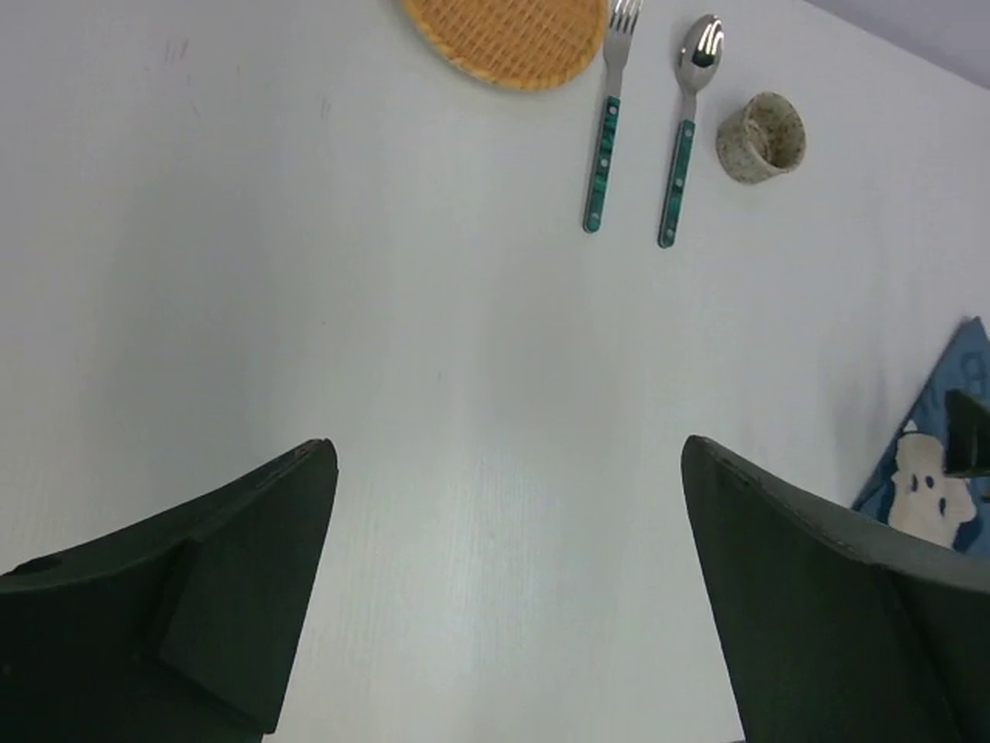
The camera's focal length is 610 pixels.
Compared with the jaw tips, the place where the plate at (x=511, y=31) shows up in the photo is higher.
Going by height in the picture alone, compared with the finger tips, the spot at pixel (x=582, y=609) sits lower.
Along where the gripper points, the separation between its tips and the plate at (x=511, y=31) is 41.7 centimeters.
